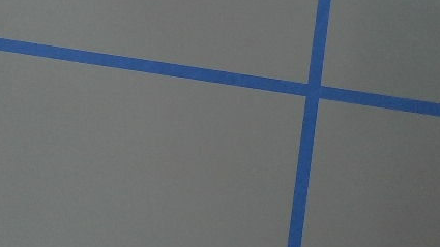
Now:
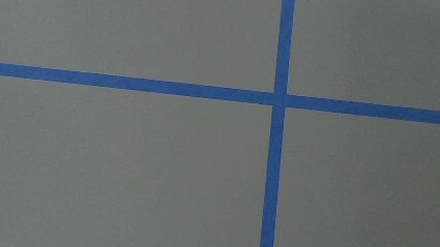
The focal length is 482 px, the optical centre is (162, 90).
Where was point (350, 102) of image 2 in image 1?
[384, 97]
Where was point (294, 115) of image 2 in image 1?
[327, 106]
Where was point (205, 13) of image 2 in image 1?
[241, 2]
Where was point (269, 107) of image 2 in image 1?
[303, 98]
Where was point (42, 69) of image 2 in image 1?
[77, 51]
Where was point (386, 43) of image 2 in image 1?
[422, 39]
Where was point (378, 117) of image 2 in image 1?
[411, 112]
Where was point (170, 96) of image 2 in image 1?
[203, 83]
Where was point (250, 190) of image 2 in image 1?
[280, 180]
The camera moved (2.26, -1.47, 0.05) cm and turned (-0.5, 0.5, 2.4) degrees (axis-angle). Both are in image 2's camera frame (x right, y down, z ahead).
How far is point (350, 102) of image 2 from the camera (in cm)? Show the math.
Same point in image 1: (384, 97)
Lens distortion: small
With the camera's turn undone = (384, 97) rotated by (0.5, -0.5, -2.4) degrees = (379, 84)
Shift in x = 379 - 350 = 29 px
Pixels from centre = 379 - 162 = 217 px
Depth = (focal length · move right - pixels from centre · move ahead) / shift = (482 · 2.26 - 217 · 0.05) / 29 = (1089.32 - 10.85) / 29 = 1078.47 / 29 = 37.2 cm
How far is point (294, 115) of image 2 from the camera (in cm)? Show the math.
Same point in image 1: (327, 106)
Lens distortion: small
With the camera's turn undone = (327, 106) rotated by (0.5, -0.5, -2.4) degrees = (323, 95)
Shift in x = 323 - 294 = 29 px
Pixels from centre = 323 - 162 = 161 px
Depth = (focal length · move right - pixels from centre · move ahead) / shift = (482 · 2.26 - 161 · 0.05) / 29 = (1089.32 - 8.05) / 29 = 1081.27 / 29 = 37.3 cm
